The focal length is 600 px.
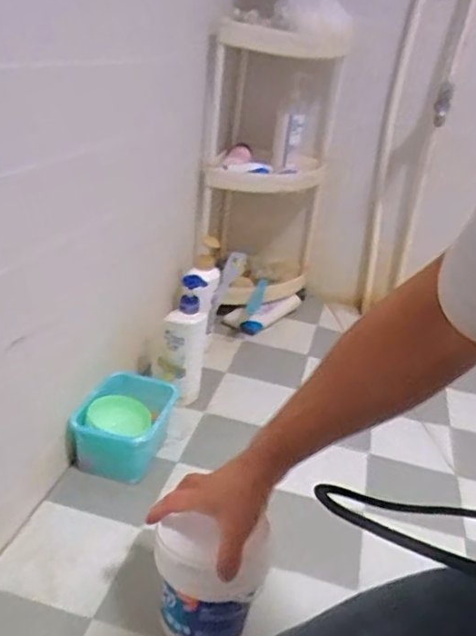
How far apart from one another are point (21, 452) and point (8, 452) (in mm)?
41

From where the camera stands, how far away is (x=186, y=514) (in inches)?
25.60

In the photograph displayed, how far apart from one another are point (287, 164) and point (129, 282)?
1.905 feet

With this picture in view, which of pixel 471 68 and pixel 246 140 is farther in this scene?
pixel 246 140

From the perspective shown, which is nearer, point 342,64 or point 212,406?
point 212,406

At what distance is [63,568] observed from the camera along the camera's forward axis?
2.486 feet

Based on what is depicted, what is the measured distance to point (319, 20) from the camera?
1.245m

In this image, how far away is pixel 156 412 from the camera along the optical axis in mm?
962

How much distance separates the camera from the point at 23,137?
613 mm

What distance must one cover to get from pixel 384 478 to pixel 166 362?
43.1 cm

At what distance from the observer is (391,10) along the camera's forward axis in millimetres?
1317

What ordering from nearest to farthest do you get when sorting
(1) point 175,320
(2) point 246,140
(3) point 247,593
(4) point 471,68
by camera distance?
1. (3) point 247,593
2. (1) point 175,320
3. (4) point 471,68
4. (2) point 246,140

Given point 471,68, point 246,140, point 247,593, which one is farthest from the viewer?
point 246,140

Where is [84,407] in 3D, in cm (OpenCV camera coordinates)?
(-24.0, 14.0, 93.1)

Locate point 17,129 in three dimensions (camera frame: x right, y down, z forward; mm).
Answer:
(-221, -189, 599)

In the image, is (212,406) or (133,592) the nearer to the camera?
(133,592)

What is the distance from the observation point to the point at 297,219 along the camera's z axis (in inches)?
62.55

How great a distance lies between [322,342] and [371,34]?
710mm

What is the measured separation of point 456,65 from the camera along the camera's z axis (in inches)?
51.24

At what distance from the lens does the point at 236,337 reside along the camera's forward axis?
1.403 m

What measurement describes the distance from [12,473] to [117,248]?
39.1cm

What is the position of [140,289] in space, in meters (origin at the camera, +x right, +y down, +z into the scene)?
(-0.183, -0.054, 1.117)

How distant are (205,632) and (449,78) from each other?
3.972 ft
